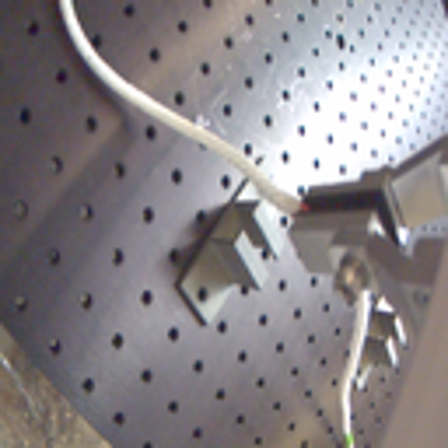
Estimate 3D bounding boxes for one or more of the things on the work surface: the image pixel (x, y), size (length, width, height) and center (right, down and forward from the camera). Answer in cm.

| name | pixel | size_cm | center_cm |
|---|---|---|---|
| gray metal bracket | [232, 253] | [7.7, 3.7, 3.0] | [1.1, 1.3, 22.3] |

